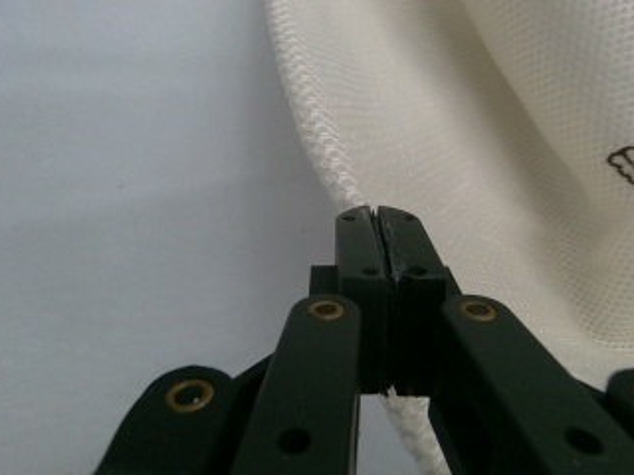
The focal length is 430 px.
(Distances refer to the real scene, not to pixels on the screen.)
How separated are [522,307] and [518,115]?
0.294 ft

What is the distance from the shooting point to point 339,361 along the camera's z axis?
0.206 ft

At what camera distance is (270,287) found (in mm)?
169

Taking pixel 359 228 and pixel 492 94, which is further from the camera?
pixel 492 94

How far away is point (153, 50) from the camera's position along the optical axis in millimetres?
185

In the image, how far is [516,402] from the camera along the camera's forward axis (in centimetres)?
5.4

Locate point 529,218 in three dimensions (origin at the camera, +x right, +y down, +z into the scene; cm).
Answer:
(9.6, -0.9, 19.1)

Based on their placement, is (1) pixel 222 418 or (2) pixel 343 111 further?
(2) pixel 343 111

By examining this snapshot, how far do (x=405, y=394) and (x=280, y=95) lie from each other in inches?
6.24

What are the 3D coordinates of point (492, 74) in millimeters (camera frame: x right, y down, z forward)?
(83, -77, 200)

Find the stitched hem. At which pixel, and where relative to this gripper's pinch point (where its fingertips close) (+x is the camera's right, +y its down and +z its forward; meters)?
(323, 149), offset (-0.011, -0.029, 0.019)

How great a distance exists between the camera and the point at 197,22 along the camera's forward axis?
200mm

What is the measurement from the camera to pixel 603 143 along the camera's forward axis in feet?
0.558

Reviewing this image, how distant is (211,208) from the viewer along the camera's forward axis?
171 millimetres

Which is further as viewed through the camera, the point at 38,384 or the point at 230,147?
the point at 230,147

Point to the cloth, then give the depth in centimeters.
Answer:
(524, 179), 19.4 centimeters

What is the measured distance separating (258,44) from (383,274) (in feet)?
0.547

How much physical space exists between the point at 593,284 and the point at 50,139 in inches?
8.72

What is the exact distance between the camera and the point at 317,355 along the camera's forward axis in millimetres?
64
